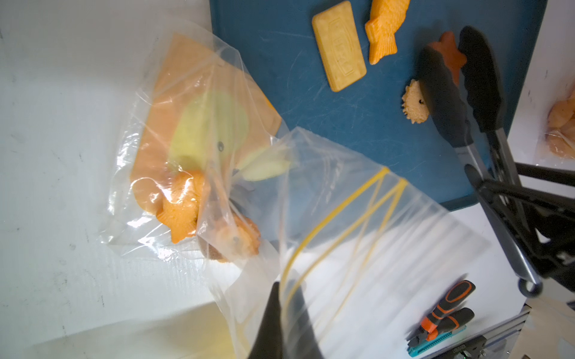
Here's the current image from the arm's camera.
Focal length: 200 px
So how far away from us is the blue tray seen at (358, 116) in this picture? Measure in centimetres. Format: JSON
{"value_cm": 19.9}
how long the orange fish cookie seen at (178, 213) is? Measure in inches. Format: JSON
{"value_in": 2.1}
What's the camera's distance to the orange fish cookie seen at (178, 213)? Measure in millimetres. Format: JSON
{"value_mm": 149}
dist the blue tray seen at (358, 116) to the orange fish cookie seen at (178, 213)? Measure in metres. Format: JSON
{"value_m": 0.179}
